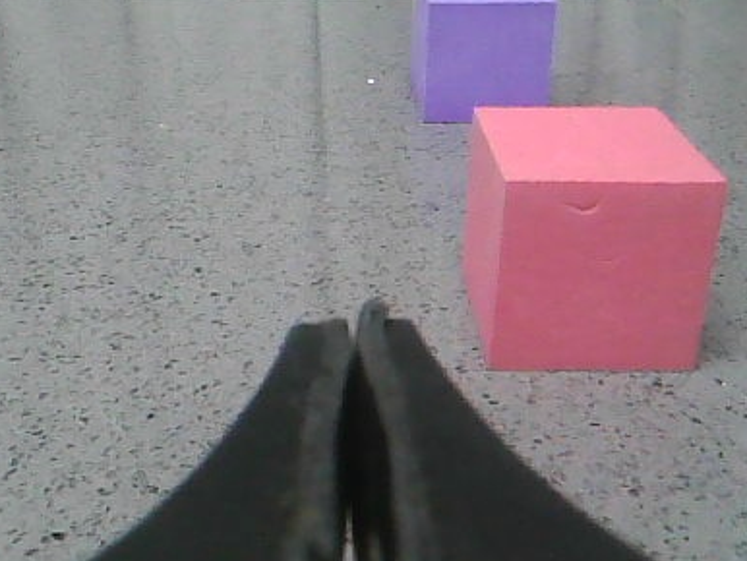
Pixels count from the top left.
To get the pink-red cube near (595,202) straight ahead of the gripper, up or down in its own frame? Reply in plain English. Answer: It's down in the gripper's frame.
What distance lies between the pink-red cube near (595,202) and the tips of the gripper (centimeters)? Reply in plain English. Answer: I estimate 15.6 centimeters.
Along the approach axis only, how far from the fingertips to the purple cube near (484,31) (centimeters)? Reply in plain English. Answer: 34.2 centimeters forward.
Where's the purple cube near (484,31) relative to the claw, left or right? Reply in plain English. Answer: Hmm, right.
